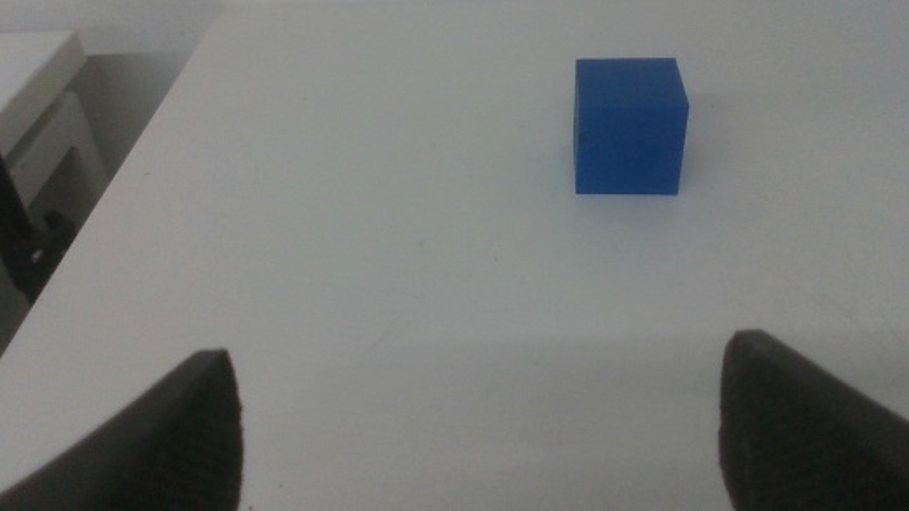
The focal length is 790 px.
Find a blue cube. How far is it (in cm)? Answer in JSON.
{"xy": [630, 97], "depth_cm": 35.5}
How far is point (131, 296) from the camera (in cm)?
33.4
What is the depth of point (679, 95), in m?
0.353
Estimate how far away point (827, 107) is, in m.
0.443
